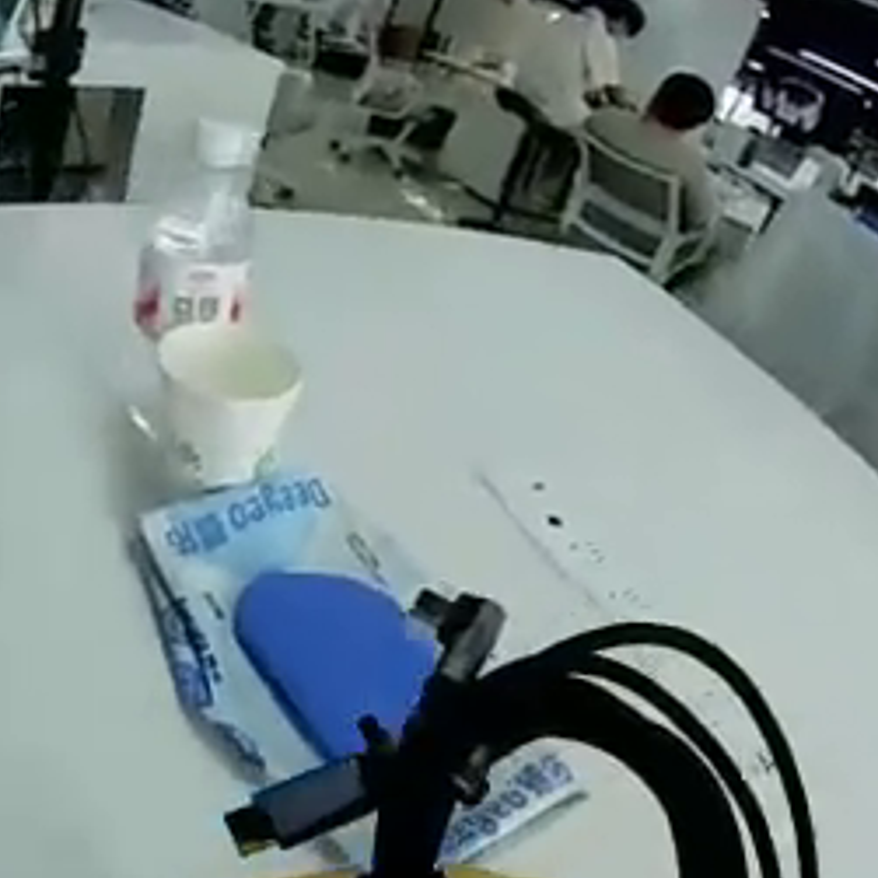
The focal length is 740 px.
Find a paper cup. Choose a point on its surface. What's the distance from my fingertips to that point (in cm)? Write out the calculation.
Where the fingertips would meet: pixel (447, 846), depth ~ 12.8 cm
Paper cup: pixel (257, 386), depth ~ 36.2 cm
Ahead = object depth - fingertip depth = 36.2 - 12.8 = 23.4 cm
Right of the fingertips ~ -7.6 cm
Down from the fingertips ~ -13.4 cm
Total distance = sqrt(ahead**2 + right**2 + down**2) = sqrt(23.4**2 + (-7.6)**2 + (-13.4)**2) = 28.0 cm
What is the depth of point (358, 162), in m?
4.263
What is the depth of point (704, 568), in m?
0.501
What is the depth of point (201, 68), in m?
1.762
